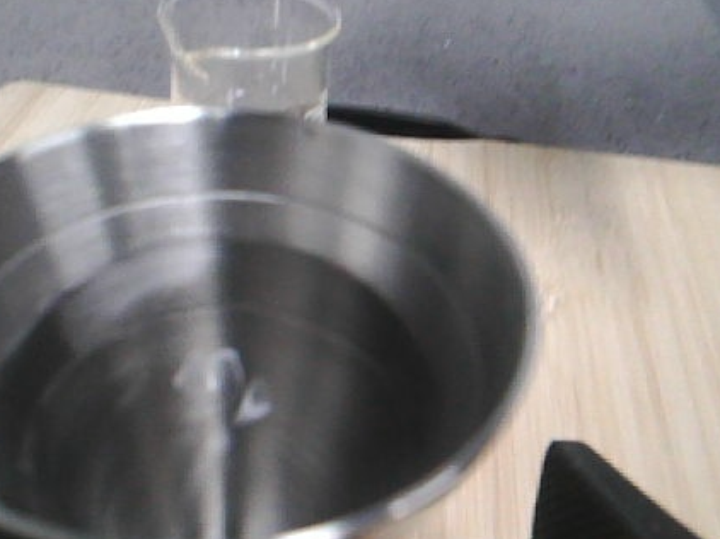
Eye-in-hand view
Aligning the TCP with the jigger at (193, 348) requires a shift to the left.
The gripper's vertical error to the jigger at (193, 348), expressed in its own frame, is 2 cm up.
